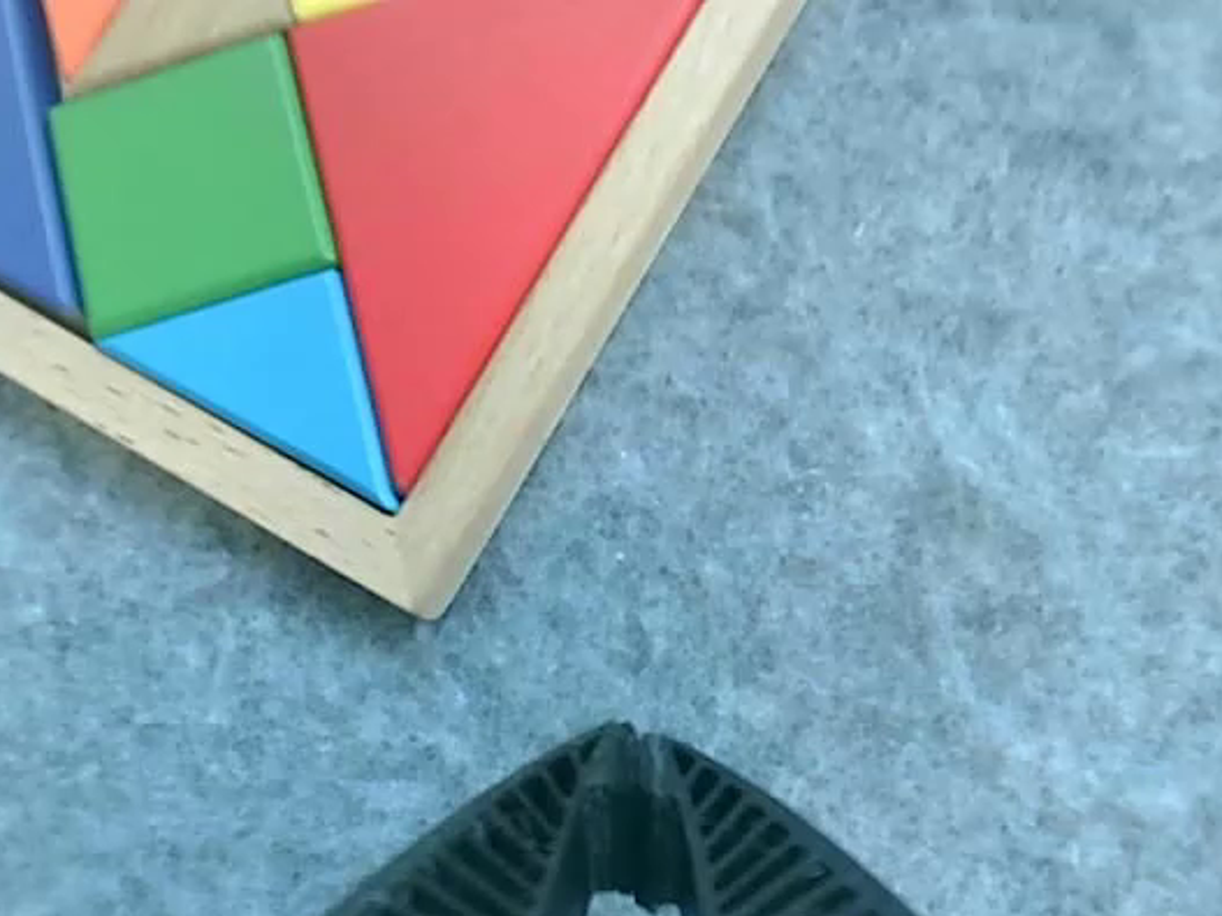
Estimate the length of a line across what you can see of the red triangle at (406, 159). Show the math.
Actual size ≈ 4.0 cm
Endpoints: (305, 99), (554, 247)
Apparent size = √((554 - 305)² + (247 - 99)²) = 290 px
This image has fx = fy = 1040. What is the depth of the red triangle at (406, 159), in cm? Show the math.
Depth = focal length × actual size / apparent size = 1040 × 4.0 / 290 = 14.3 cm
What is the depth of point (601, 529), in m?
0.141
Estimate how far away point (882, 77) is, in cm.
14.8
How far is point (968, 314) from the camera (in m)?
0.142
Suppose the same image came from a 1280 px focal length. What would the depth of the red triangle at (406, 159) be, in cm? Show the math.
Depth = focal length × actual size / apparent size = 1280 × 4.0 / 290 = 17.7 cm
